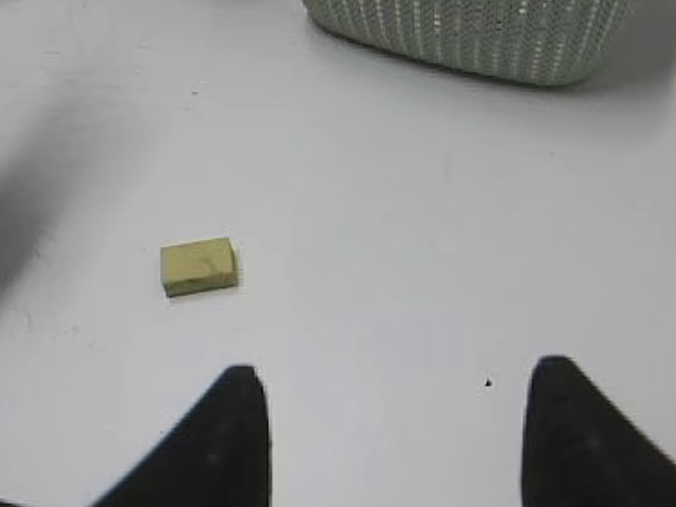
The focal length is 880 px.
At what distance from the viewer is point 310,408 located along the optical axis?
0.361 metres

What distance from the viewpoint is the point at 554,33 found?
0.417 meters

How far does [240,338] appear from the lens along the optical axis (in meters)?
0.382

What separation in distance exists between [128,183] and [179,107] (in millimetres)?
54

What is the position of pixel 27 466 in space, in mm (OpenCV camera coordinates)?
(-119, 82, 357)

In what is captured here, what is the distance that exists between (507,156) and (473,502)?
177 millimetres

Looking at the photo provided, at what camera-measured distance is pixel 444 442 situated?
34.7cm

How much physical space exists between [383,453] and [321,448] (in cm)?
2.4

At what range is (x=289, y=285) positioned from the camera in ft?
1.299

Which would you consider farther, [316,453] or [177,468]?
[316,453]

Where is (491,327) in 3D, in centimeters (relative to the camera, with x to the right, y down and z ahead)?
(6.6, 3.2, 37.6)

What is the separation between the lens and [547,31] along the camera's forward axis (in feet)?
1.366

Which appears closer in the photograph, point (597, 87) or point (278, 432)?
point (278, 432)

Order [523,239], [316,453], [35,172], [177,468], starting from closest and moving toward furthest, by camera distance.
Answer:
[177,468], [316,453], [523,239], [35,172]

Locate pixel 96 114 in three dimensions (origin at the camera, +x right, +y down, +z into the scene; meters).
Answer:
(-0.123, -0.071, 0.467)

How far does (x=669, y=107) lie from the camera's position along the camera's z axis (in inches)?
17.45

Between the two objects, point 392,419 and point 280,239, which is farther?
point 280,239

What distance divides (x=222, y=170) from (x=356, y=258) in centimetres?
8.6

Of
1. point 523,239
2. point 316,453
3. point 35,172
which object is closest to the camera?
point 316,453

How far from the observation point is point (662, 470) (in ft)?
0.288

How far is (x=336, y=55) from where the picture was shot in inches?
19.02

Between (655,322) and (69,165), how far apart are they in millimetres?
287

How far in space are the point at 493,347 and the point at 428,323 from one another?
0.098 ft
